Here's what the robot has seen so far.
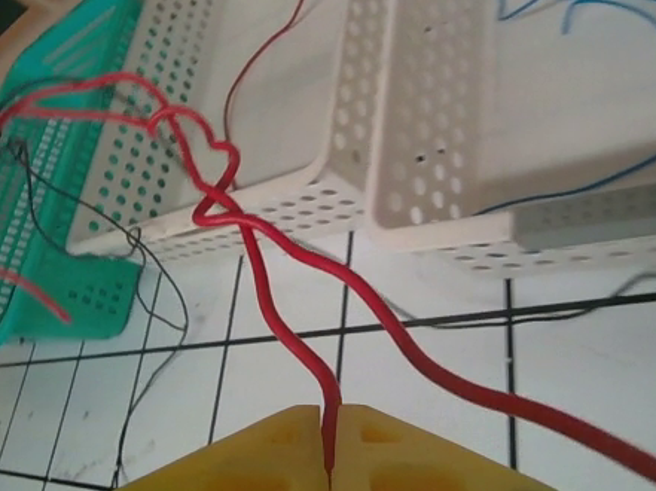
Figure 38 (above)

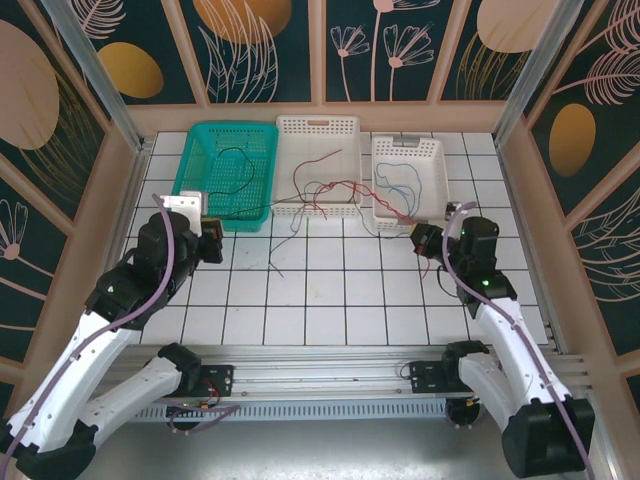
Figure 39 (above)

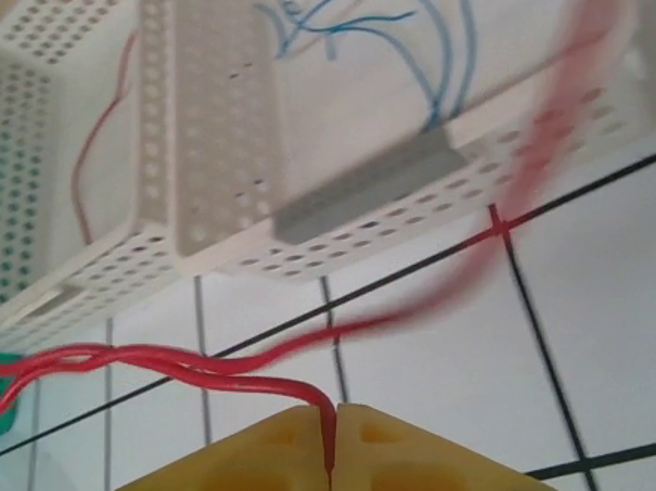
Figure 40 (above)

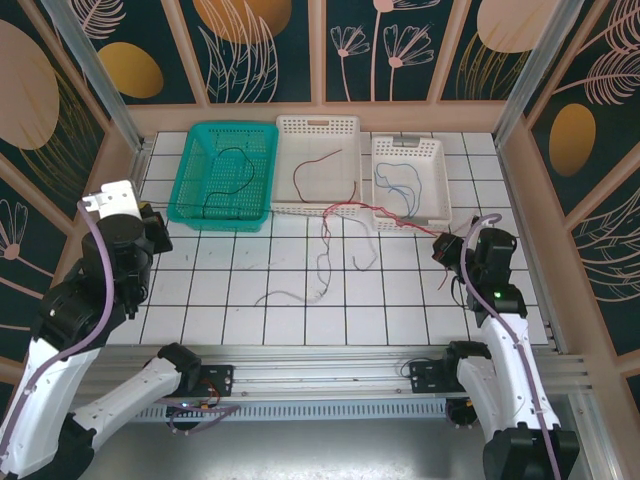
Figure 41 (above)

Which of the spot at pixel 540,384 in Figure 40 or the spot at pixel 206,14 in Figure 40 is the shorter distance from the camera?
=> the spot at pixel 540,384 in Figure 40
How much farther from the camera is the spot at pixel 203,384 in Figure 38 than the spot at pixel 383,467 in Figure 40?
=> 0.33m
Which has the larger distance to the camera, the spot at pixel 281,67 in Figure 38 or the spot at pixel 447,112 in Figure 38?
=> the spot at pixel 281,67 in Figure 38
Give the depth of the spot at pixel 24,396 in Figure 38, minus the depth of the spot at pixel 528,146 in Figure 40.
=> 0.34m
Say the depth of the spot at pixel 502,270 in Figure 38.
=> 0.27m
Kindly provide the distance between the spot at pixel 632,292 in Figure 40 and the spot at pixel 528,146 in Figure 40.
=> 0.07m
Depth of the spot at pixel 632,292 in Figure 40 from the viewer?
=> 0.22m
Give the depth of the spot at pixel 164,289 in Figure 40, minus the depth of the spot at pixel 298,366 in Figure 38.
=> 0.06m
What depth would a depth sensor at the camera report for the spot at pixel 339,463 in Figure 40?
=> 0.07m
